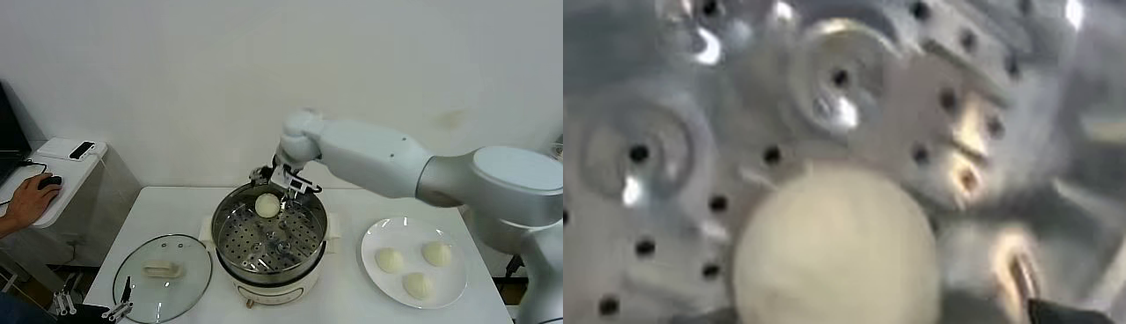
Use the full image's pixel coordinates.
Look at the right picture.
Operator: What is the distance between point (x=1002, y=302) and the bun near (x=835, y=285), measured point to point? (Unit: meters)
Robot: About 0.070 m.
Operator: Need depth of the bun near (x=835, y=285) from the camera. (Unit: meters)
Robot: About 0.254 m.
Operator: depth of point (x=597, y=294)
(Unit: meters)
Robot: About 0.242 m.
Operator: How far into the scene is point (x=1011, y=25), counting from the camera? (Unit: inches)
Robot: About 10.7 in.
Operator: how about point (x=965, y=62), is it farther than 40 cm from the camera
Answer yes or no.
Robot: No.
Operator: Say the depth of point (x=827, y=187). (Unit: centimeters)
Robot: About 24.3 cm.
